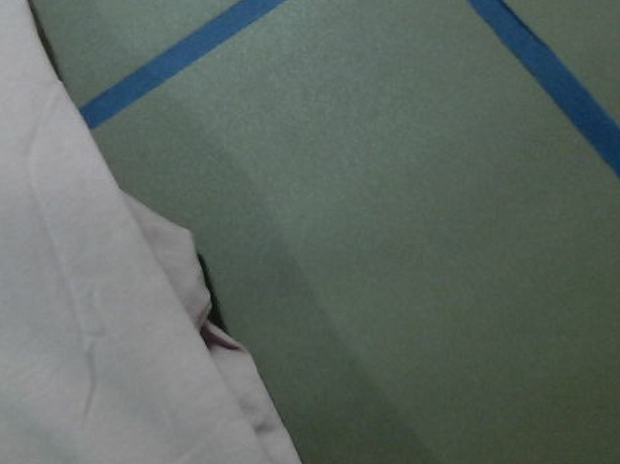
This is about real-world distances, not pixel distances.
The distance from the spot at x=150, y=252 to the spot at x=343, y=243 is 0.062 metres.
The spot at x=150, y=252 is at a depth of 0.199 metres.
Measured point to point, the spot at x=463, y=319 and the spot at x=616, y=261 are 0.047 metres apart.
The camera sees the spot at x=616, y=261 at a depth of 0.188 metres.
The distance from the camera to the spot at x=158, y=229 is 0.205 metres.
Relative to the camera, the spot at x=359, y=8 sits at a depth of 0.218 metres.
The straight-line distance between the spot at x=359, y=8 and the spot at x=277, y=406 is 0.136 metres.
